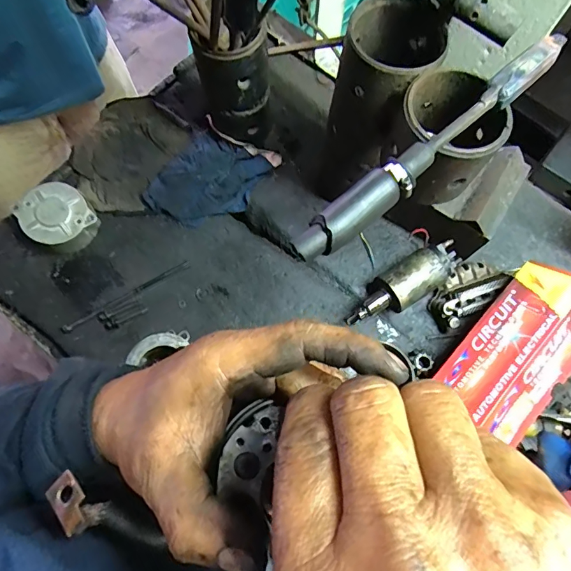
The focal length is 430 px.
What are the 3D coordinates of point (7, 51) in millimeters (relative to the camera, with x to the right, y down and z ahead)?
(-350, -294, 538)

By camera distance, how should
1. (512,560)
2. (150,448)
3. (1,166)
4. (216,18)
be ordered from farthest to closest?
(1,166) → (216,18) → (150,448) → (512,560)

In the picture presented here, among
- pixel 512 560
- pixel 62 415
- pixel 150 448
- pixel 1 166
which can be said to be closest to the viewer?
pixel 512 560

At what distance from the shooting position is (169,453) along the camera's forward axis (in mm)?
183

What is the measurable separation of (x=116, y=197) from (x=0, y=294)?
0.184 meters

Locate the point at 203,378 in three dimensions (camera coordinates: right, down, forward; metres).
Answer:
(-0.036, 0.041, 0.188)

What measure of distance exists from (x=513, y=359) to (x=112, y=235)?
1.632 feet

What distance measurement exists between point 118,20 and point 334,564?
8.200 ft

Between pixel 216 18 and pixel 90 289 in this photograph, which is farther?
pixel 90 289

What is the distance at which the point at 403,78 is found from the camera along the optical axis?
0.361 meters

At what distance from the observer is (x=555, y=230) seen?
0.567 m

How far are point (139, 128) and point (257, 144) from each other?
0.167m

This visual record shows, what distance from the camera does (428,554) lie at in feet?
0.324

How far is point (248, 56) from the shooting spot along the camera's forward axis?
1.427 feet

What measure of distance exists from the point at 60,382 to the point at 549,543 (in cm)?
23.9

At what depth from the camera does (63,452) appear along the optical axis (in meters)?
0.229

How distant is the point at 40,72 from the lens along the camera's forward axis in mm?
594

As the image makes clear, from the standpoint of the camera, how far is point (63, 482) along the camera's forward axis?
211 mm

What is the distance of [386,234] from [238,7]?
0.314 m

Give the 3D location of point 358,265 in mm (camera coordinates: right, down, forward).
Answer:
(93, -25, 543)

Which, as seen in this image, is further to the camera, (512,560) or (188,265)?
(188,265)

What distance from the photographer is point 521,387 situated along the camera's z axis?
42.4 cm

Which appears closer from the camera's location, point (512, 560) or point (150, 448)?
point (512, 560)
